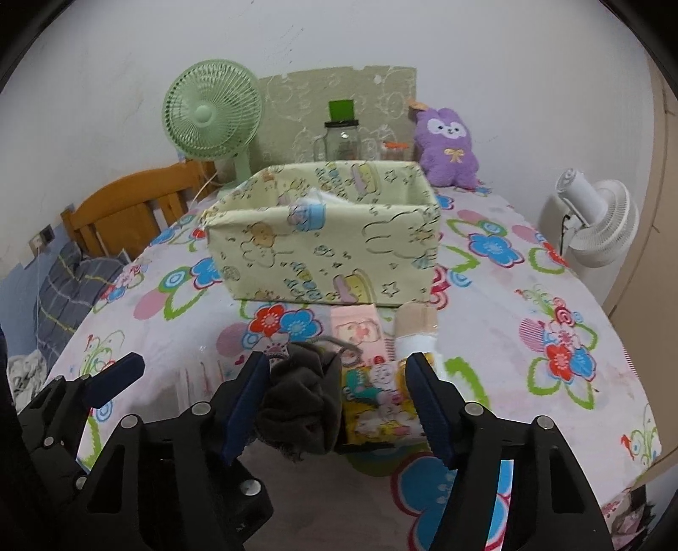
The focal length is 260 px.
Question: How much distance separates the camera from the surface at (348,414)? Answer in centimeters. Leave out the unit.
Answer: 12.2

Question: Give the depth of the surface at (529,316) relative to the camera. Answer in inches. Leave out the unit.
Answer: 8.0

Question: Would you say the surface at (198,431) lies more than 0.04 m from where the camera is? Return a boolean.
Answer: True

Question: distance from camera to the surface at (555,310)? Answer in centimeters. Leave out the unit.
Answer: 20.4

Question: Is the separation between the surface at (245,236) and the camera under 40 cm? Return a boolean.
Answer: True

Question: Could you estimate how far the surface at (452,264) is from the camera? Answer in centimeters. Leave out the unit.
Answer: 27.8

